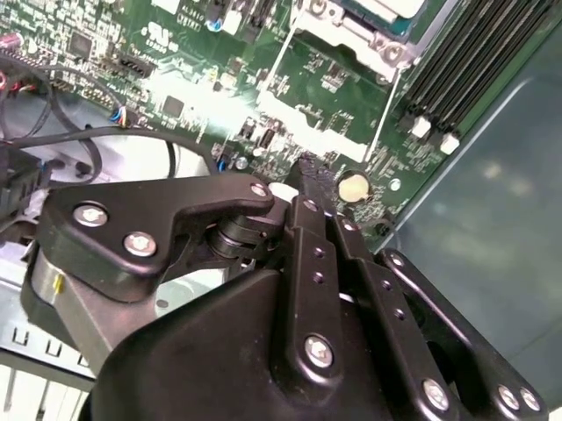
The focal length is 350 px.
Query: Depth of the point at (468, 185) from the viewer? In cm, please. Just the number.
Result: 20.2
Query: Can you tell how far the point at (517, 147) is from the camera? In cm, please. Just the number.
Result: 17.7
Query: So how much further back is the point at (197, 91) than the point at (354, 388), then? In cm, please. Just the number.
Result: 13.6
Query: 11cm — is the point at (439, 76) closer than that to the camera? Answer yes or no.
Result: no
